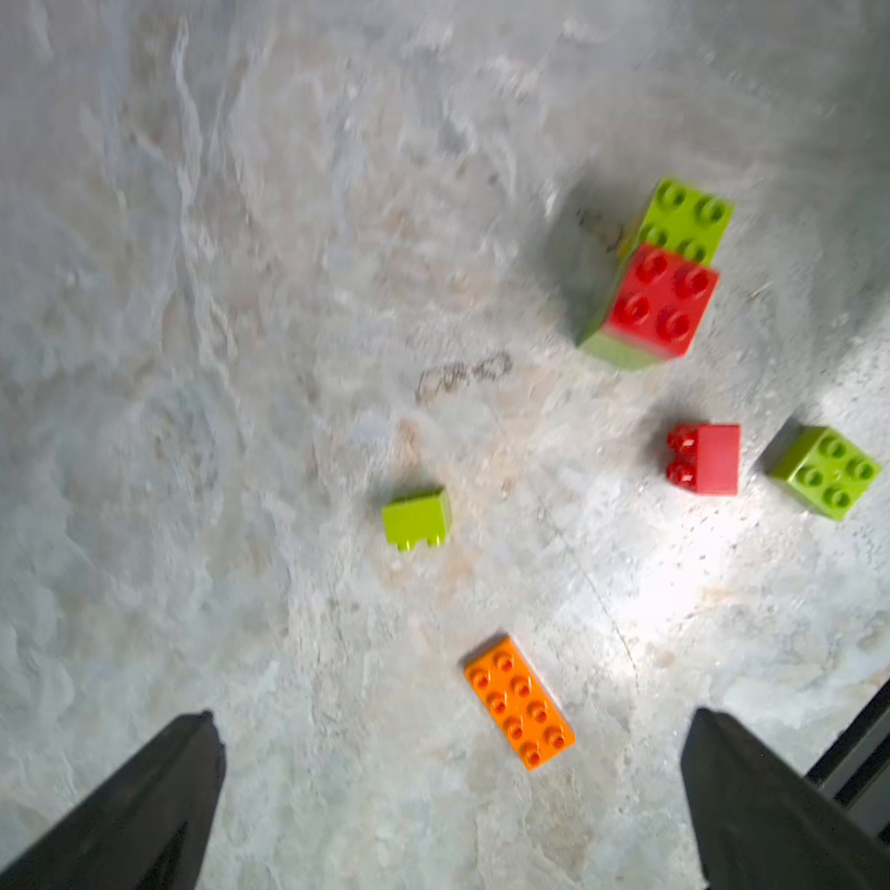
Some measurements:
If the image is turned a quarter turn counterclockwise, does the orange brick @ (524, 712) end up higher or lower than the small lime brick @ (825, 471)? lower
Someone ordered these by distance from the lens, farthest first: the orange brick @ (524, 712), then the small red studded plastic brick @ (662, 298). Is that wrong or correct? correct
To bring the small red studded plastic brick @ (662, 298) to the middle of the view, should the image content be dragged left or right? left
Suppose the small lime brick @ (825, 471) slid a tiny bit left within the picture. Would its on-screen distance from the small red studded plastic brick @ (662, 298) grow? no
